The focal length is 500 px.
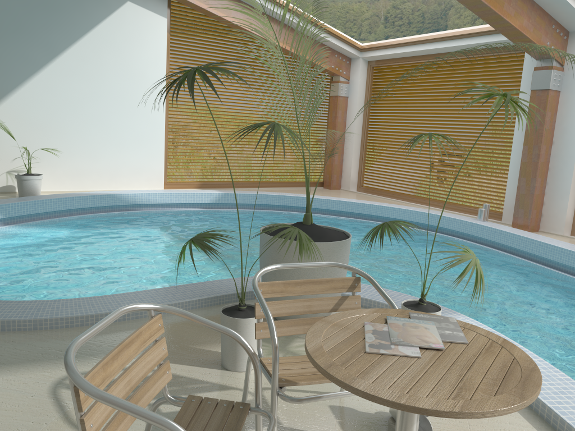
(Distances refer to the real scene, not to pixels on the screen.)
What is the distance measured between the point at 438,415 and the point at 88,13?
30.3 ft

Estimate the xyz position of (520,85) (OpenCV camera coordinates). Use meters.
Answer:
(4.03, -2.25, 8.63)

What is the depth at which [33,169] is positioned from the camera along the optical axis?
28.2 feet

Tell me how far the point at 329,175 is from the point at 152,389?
1042cm

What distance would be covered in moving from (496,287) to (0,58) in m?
8.12

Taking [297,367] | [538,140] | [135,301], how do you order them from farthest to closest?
1. [538,140]
2. [135,301]
3. [297,367]

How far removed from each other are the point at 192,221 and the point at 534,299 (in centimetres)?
522

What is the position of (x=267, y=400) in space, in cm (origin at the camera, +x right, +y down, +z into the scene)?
(-10, 94, 253)

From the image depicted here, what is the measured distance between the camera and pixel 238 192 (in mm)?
9809

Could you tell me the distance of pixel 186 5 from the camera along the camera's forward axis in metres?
10.0

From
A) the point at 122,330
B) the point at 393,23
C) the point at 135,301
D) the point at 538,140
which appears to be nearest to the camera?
the point at 122,330

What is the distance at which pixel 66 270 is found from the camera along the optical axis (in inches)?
208

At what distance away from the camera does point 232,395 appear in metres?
2.56

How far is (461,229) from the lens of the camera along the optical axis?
8204mm

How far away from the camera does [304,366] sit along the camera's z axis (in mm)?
2166

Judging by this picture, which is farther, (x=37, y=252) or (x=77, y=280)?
(x=37, y=252)

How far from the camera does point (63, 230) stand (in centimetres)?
711

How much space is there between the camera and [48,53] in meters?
8.39

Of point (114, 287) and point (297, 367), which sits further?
point (114, 287)

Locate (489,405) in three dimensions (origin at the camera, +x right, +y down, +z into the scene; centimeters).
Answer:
(51, 47, 124)

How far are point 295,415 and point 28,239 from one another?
5.31 meters

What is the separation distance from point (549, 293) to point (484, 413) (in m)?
5.01

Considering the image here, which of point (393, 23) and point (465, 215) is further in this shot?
point (393, 23)
